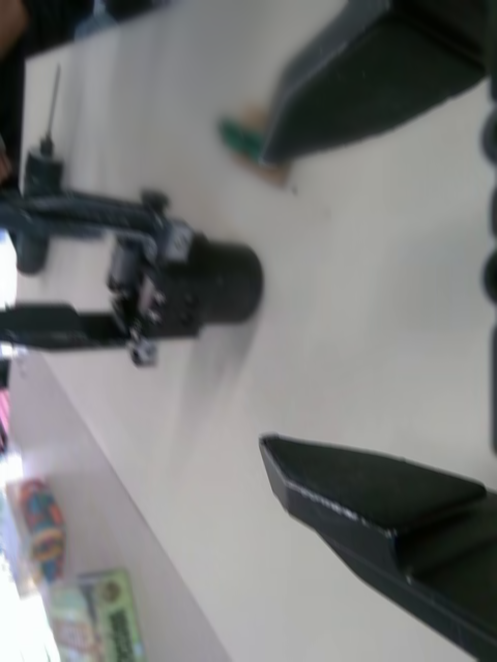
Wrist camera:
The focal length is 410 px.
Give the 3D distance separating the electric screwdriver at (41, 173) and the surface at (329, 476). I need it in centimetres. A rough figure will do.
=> 49 centimeters
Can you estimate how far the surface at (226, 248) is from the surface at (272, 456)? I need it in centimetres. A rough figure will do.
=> 15 centimeters
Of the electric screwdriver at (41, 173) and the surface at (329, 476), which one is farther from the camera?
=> the electric screwdriver at (41, 173)
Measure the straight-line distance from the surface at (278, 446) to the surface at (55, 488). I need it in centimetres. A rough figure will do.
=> 57 centimeters
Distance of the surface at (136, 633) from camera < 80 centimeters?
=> yes
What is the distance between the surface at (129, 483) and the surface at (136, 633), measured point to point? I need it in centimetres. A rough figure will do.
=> 12 centimeters
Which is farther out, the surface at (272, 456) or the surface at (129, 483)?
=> the surface at (129, 483)
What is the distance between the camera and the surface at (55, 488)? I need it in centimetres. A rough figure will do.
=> 56 centimeters
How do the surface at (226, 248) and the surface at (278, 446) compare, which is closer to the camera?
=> the surface at (278, 446)
